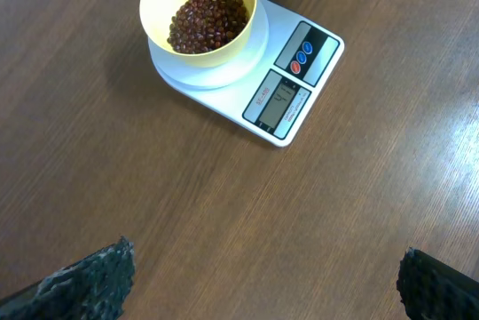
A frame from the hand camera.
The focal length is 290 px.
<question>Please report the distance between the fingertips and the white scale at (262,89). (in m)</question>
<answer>approx. 0.263 m</answer>
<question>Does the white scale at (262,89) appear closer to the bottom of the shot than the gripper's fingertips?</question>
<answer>no</answer>
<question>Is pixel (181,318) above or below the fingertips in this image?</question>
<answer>below</answer>
